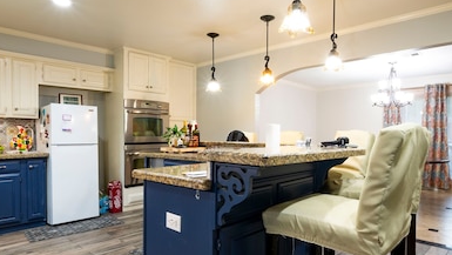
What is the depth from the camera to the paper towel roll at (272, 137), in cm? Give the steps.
Opposite edges: (273, 123), (272, 154)
Real size across the view: about 18.9 cm
Size in pixels = sqrt((273 - 272)^2 + (154 - 123)^2) = 31 px
Focal length: about 300 px
Distance = focal length * real size / size in pixels = 300 * 18.9 / 31 = 182.9 cm
